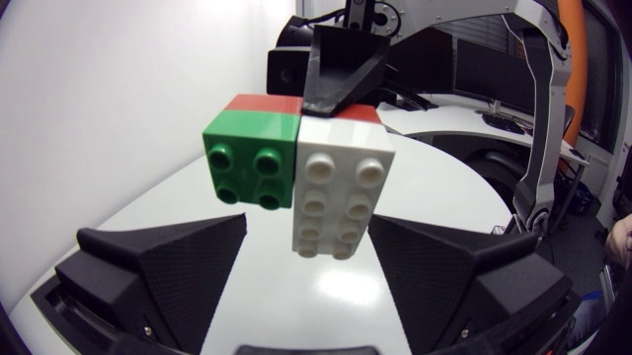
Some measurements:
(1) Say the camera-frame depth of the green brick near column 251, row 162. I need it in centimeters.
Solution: Estimated at 7.1 cm.
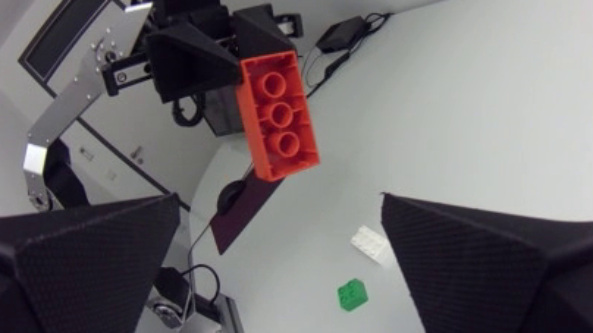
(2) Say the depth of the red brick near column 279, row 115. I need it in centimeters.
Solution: Estimated at 17.9 cm.
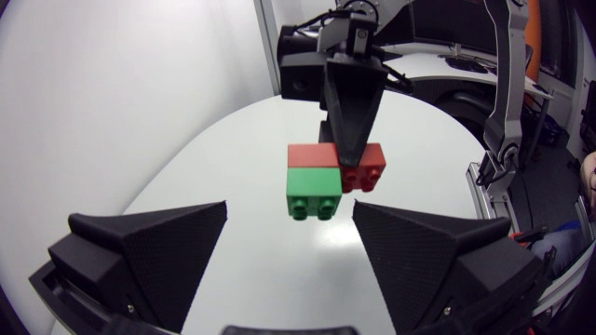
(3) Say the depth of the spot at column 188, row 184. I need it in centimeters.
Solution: Estimated at 53.2 cm.
